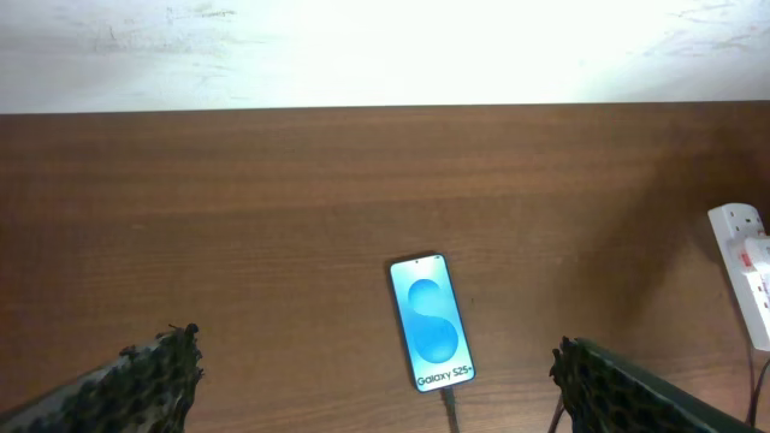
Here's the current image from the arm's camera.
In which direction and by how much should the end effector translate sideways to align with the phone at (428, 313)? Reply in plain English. Centering the tool tip on the phone at (428, 313) calls for a sideways translation of 5.3 centimetres to the right.
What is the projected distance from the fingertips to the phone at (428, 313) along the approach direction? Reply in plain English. Looking down the gripper's axis, the fingertips are behind the phone at (428, 313) by 31.4 centimetres.
